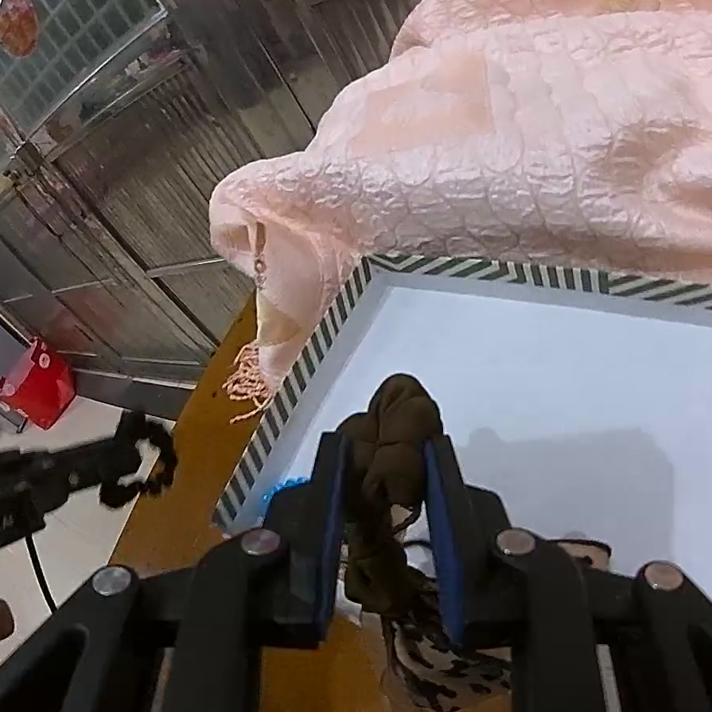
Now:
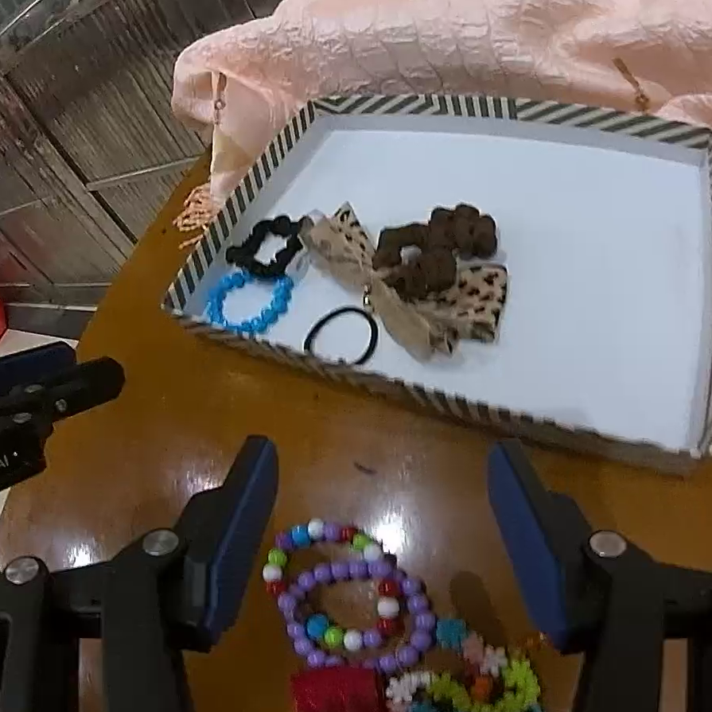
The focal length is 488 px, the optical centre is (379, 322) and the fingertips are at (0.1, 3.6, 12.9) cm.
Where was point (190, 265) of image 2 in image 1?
[247, 459]
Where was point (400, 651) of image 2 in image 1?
out of view
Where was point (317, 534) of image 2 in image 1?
out of view
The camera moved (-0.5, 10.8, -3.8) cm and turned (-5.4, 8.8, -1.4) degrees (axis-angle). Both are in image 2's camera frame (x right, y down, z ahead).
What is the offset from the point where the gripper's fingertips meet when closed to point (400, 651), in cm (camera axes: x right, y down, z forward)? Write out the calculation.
Match in image 1: out of view, so can't triangulate
Depth ≈ 17.9 cm
Right of the camera ≈ 0.9 cm
Down from the camera ≈ 14.5 cm
Offset = (right, down, depth) - fingertips = (0.9, 14.5, 17.9) - (0.1, 3.6, 12.9) = (0.8, 10.9, 5.0) cm
Is that point where the fingertips would close? no
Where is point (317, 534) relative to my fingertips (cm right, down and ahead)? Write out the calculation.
Match in image 1: out of view, so can't triangulate
Depth ≈ 22.2 cm
Right of the camera ≈ -3.1 cm
Down from the camera ≈ 10.4 cm
Offset = (right, down, depth) - fingertips = (-3.1, 10.4, 22.2) - (0.1, 3.6, 12.9) = (-3.2, 6.8, 9.3) cm
Is that point where the fingertips would close? no
